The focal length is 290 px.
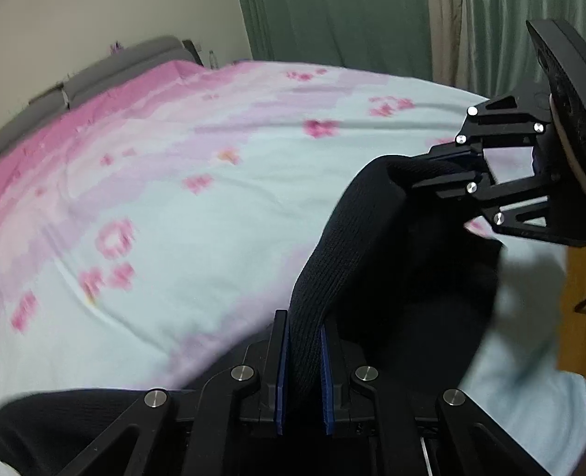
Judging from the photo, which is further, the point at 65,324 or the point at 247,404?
the point at 65,324

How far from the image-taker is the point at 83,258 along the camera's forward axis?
12.95 inches

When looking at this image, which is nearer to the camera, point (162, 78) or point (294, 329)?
point (294, 329)

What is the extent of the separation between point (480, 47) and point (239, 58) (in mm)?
1957

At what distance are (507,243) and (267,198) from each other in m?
0.32

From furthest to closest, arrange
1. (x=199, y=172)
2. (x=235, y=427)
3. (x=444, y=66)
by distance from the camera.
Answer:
(x=444, y=66) > (x=199, y=172) > (x=235, y=427)

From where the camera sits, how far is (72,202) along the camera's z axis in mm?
436

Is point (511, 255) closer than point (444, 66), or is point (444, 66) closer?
point (511, 255)

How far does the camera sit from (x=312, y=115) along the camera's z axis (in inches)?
20.67

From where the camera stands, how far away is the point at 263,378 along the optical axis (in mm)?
76

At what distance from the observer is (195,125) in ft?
1.87

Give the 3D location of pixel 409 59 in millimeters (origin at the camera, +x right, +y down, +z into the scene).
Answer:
(645, -1019, 1282)

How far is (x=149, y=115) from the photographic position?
2.435 ft

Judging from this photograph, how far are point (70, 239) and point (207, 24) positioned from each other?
2.28 metres

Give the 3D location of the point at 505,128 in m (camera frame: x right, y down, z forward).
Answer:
(0.145, -0.078, 0.146)

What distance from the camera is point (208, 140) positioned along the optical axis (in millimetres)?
510

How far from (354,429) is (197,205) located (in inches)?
13.63

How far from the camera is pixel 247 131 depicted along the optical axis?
1.689 feet

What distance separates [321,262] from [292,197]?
0.25 metres

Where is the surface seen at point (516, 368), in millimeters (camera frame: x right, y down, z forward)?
(200, 116, 178)

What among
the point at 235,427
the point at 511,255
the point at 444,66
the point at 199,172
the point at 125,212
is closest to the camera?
the point at 235,427

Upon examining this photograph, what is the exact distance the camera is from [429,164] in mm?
170

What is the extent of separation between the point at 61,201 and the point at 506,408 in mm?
771
